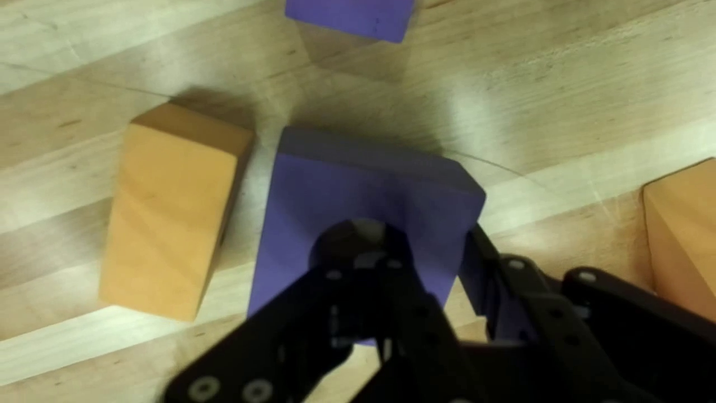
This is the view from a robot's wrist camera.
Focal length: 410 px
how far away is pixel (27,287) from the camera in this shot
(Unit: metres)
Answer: Its depth is about 0.202 metres.
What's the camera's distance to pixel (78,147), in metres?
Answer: It's about 0.174 metres away.
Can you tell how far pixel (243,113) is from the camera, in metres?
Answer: Approximately 0.173 metres.
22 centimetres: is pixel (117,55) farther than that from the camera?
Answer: no
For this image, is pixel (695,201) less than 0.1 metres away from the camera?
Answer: no
